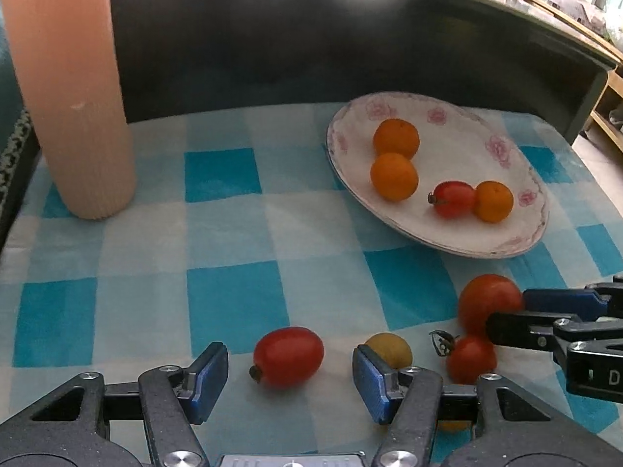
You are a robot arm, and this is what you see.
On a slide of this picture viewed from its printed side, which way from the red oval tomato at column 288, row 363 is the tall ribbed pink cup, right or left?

left

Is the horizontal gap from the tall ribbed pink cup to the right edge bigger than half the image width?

yes

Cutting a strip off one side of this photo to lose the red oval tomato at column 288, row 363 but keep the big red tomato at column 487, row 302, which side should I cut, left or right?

left

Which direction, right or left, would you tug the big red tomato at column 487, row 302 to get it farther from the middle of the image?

right

